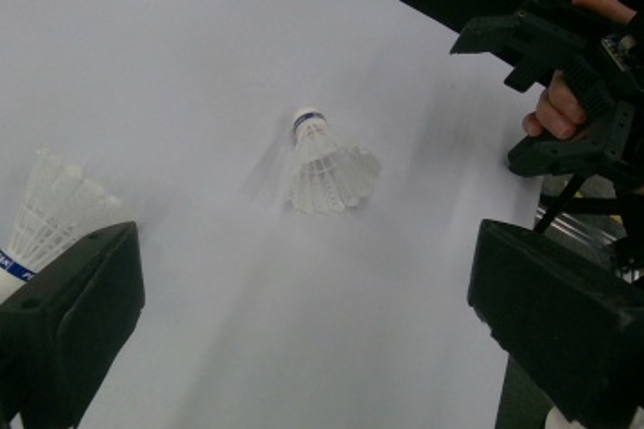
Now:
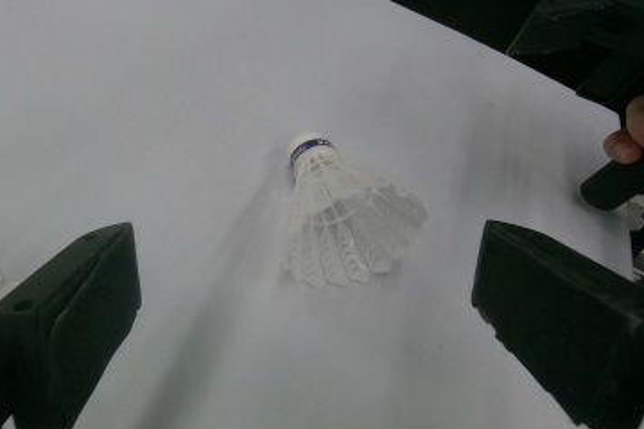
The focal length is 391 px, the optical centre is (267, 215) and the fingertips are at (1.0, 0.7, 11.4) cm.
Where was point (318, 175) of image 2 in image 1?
[311, 138]
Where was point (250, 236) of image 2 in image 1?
[264, 177]
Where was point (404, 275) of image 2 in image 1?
[367, 208]
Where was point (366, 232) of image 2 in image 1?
[343, 178]
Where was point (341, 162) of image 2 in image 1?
[328, 130]
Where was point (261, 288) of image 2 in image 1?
[271, 212]
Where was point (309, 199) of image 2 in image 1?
[305, 154]
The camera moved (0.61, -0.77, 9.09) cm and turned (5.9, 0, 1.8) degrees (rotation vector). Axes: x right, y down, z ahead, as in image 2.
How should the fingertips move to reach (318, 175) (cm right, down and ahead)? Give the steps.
In image 1: (311, 138)
Lens distortion: small
With the camera's turn undone = (311, 138) rotated by (-5.9, 0, -1.8) degrees = (309, 178)
Shift in x = 309 - 318 = -9 px, too small to triangulate
Estimated depth ≈ 19.3 cm
Right of the camera = (x - centre x) * depth / focal length = (318 - 267) * 19.3 / 391 = 2.5 cm
Down from the camera = (y - centre y) * depth / focal length = (175 - 215) * 19.3 / 391 = -2.0 cm
Offset = (right, down, depth) - fingertips = (2.5, -2.0, 19.3) - (1.0, 0.7, 11.4) = (1.5, -2.7, 7.9) cm
Would closing now pinch that exact spot? no
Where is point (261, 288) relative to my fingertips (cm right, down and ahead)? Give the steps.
In image 1: (271, 212)
Lens distortion: small
With the camera's turn undone = (271, 212) rotated by (-5.9, 0, -1.8) degrees = (272, 252)
Shift in y = 252 - 288 = -36 px
Pixels from centre = 252 - 215 = 37 px
Depth = (focal length * move down - pixels from centre * move ahead) / shift = (391 * (-0.77) - 37 * 9.09) / (-36) = (-301.07 - 336.33) / (-36) = -637.4 / (-36) = 17.7 cm
Right of the camera = (x - centre x) * depth / focal length = (261 - 267) * 17.7 / 391 = -0.3 cm
Down from the camera = (y - centre y) * depth / focal length = (288 - 215) * 17.7 / 391 = 3.3 cm
Offset = (right, down, depth) - fingertips = (-0.3, 3.3, 17.7) - (1.0, 0.7, 11.4) = (-1.3, 2.6, 6.3) cm
Would closing now pinch that exact spot? no
